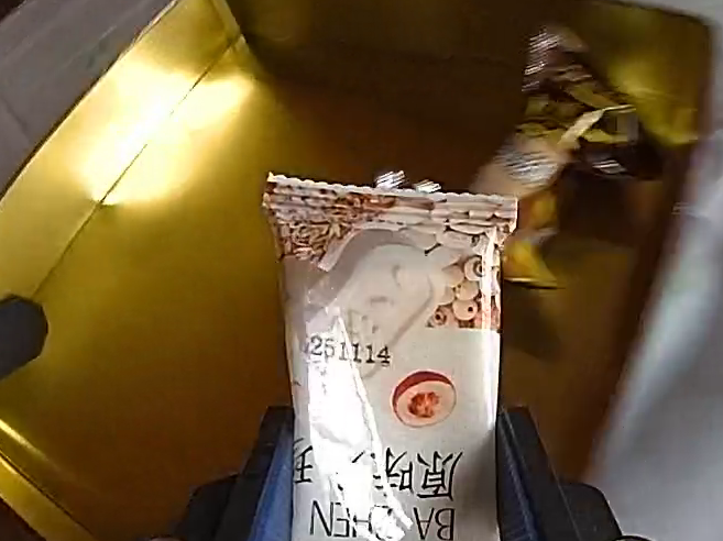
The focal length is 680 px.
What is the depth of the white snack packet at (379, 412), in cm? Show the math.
True span ≈ 3.5 cm
Endpoints: (293, 411), (496, 414)
Span in the image = √((496 - 293)² + (414 - 411)²) = 203 px
Distance = focal length · true span / span in the image = 680 · 3.5 / 203 = 11.7 cm
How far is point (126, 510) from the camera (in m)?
0.24
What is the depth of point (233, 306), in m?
0.28
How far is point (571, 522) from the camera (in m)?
0.08
